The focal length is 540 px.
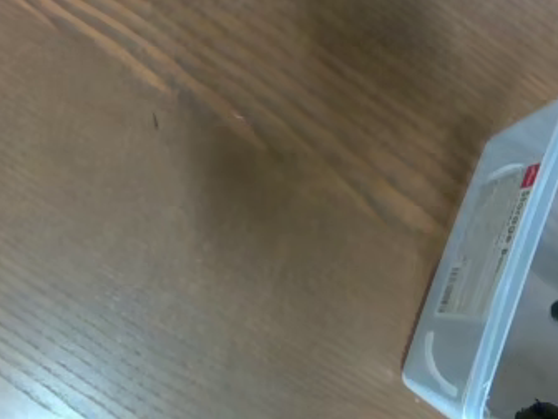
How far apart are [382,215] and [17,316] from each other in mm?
213

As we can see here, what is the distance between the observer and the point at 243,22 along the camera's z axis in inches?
12.70

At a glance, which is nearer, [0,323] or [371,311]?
[0,323]

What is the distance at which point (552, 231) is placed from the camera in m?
0.343

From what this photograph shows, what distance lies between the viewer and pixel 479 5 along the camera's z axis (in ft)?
1.158

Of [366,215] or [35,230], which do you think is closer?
[35,230]

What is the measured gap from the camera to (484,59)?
0.349 meters

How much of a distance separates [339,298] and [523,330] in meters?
0.118

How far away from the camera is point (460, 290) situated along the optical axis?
26.8cm

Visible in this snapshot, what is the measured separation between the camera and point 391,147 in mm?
330

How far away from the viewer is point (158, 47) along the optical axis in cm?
31.2

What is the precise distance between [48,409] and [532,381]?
0.924 feet

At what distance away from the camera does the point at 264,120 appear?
1.042 feet

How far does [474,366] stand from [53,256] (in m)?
0.215

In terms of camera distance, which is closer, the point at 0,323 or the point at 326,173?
the point at 0,323

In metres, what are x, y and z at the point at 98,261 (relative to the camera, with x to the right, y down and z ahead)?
(-0.099, 0.029, 0.291)

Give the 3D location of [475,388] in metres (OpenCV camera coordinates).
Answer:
(0.074, 0.068, 0.202)

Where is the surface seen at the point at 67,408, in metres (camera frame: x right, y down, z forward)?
(-0.113, 0.106, 0.278)

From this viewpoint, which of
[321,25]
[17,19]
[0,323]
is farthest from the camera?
[321,25]

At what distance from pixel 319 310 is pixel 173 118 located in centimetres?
13.7

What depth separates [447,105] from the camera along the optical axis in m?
0.340

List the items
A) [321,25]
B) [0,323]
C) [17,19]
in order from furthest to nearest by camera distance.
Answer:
[321,25] → [17,19] → [0,323]

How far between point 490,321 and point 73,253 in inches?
8.28
